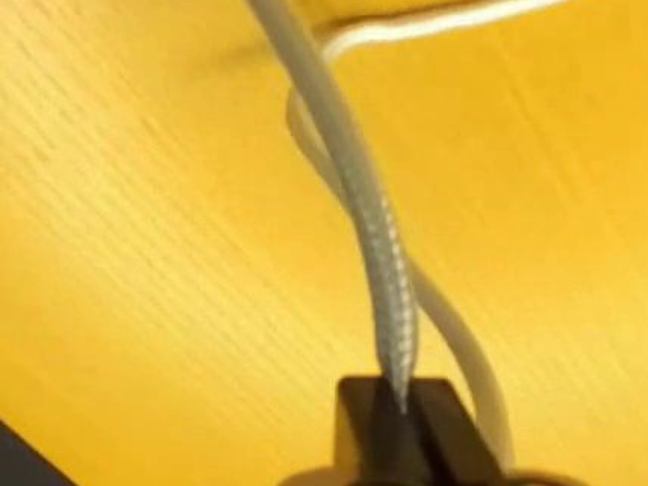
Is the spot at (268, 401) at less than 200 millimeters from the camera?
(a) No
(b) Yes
(a)

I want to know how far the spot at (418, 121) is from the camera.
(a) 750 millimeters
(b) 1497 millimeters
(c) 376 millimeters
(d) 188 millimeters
(c)

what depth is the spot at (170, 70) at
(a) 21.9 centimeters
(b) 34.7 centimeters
(b)

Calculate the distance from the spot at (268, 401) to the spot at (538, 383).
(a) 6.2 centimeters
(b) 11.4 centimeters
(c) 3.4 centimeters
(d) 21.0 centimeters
(b)

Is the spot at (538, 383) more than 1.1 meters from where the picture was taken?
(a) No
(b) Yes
(a)

